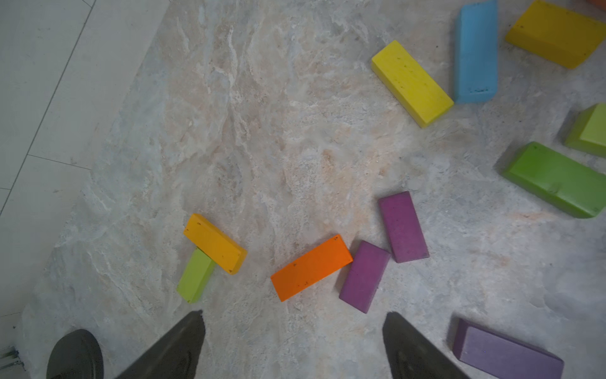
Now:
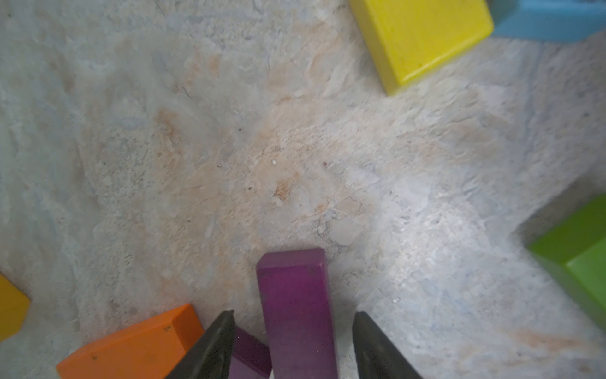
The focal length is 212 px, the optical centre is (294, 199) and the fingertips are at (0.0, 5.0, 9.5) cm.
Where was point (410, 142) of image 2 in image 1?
[435, 143]
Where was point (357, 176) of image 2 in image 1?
[415, 160]
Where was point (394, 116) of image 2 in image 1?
[426, 135]
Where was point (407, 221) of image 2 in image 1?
[443, 174]
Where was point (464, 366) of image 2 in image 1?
[492, 238]
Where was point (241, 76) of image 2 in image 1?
[360, 132]
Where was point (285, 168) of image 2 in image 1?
[382, 162]
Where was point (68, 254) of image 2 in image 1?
[272, 222]
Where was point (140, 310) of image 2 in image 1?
[311, 245]
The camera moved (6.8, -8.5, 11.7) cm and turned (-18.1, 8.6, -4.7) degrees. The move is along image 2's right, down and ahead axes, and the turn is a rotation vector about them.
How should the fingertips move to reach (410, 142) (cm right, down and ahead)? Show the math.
Same point in image 1: (435, 143)
Lens distortion: small, but non-square pixels can throw off triangulation
Depth ~ 8.1 cm
Right of the camera ~ 4.5 cm
Down from the camera ~ -2.0 cm
From the fingertips = (right, down, depth) - fingertips = (4.5, -2.0, 8.1) - (0.0, 5.0, 9.5) = (4.5, -7.0, -1.4) cm
Between the fingers? no
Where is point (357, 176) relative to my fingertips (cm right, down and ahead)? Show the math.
Same point in image 1: (415, 160)
Lens distortion: small
With the camera's turn undone = (415, 160) rotated by (18.1, -8.6, 4.7) degrees = (391, 100)
Shift in y = 100 - 176 = -76 px
Pixels from centre = 100 - 199 = -99 px
Depth = (focal length * move down - pixels from centre * move ahead) / shift = (212 * (-8.5) - (-99) * 11.7) / (-76) = (-1802 - (-1158.3)) / (-76) = -643.7 / (-76) = 8.5 cm
Right of the camera = (x - centre x) * depth / focal length = (357 - 294) * 8.5 / 212 = 2.5 cm
Down from the camera = (y - centre y) * depth / focal length = (176 - 199) * 8.5 / 212 = -0.9 cm
From the fingertips = (right, down, depth) - fingertips = (2.5, -0.9, 8.5) - (0.0, 5.0, 9.5) = (2.5, -5.9, -1.0) cm
Between the fingers? no
